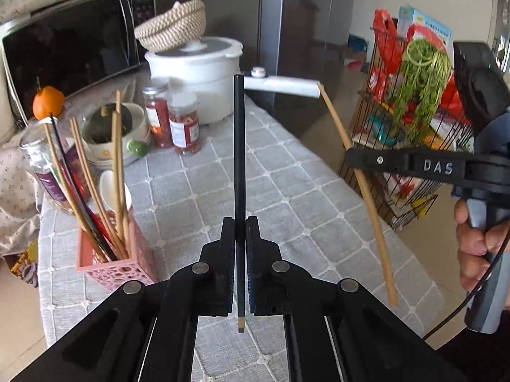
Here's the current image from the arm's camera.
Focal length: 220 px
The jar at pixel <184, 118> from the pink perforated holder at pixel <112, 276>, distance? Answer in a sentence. The pink perforated holder at pixel <112, 276> lies at a distance from the jar at pixel <184, 118> of about 302 millimeters.
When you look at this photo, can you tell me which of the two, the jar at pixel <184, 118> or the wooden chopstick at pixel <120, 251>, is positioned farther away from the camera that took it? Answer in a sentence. In this photo, of the jar at pixel <184, 118> and the wooden chopstick at pixel <120, 251>, the more distant one is the jar.
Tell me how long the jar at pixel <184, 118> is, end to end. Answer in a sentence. The maximum extent of the jar at pixel <184, 118> is roughly 129 millimeters.
